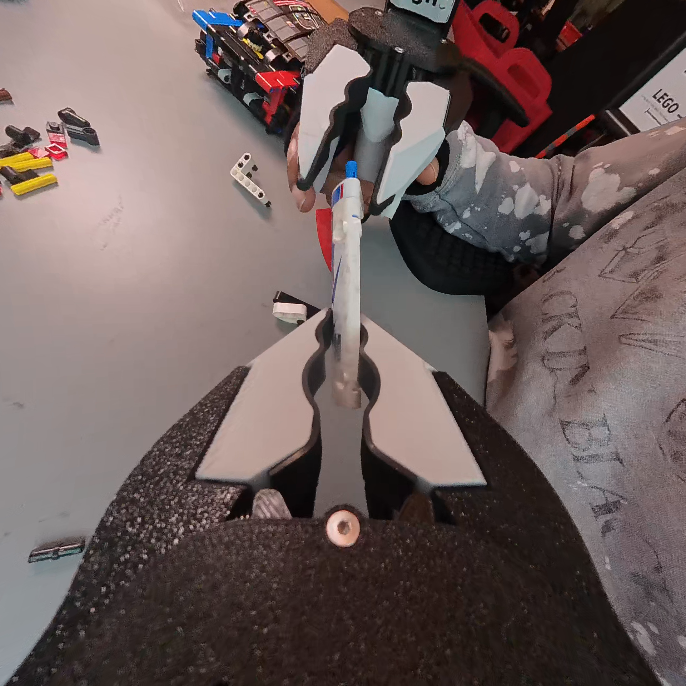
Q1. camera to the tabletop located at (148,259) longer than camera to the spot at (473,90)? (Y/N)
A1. N

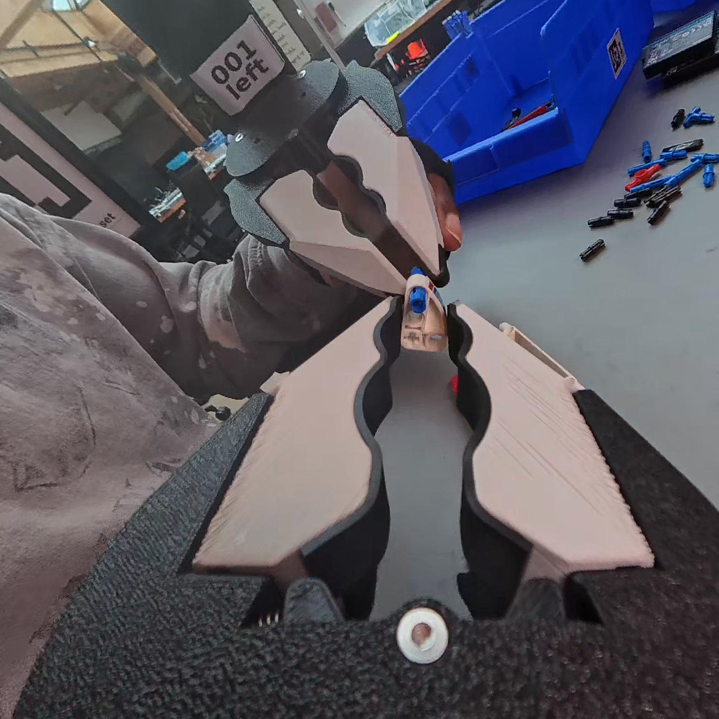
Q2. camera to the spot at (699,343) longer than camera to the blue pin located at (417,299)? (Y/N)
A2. Y

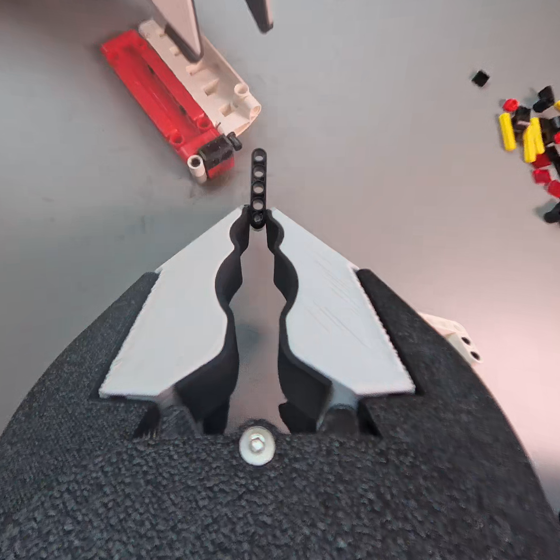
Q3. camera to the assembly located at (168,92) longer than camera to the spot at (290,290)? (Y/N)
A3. Y

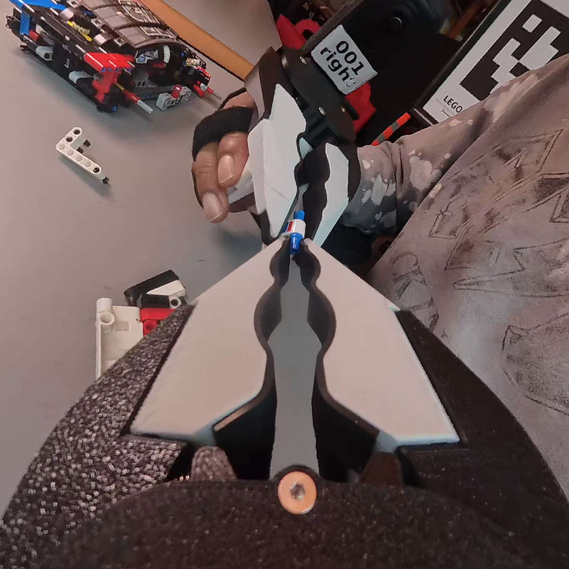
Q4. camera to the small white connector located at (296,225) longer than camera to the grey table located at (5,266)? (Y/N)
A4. N

